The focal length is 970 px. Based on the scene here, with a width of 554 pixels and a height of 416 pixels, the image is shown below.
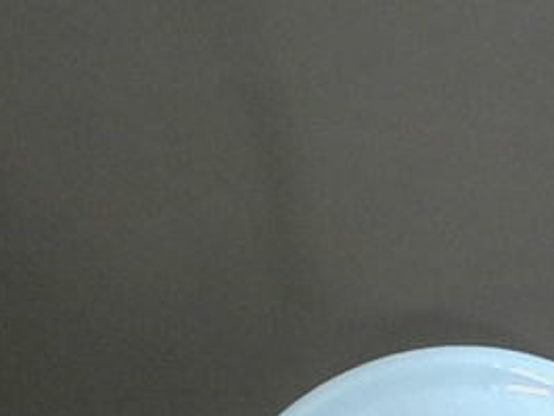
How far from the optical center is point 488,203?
19.6 centimetres

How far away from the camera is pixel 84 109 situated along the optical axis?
20.4 centimetres

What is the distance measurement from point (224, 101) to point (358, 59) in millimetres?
29

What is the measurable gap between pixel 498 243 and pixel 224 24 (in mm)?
72

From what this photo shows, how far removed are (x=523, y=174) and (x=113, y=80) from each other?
86mm

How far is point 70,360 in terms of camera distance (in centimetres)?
20.4

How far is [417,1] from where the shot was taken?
19.8cm

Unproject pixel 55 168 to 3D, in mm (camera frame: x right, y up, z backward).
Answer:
(-44, 8, -205)

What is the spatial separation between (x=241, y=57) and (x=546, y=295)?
0.260 feet

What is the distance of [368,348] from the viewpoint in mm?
198

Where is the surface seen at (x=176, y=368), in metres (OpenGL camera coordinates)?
(-0.020, -0.032, -0.202)

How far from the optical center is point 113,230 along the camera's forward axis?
0.204 m

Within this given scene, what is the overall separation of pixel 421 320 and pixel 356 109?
4.5cm

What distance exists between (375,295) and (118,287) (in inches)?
2.03

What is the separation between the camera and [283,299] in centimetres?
20.0

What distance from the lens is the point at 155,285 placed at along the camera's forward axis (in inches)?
7.98

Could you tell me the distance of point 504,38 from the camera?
0.643 ft

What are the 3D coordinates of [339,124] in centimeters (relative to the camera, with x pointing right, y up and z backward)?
(1.3, 1.7, -19.9)
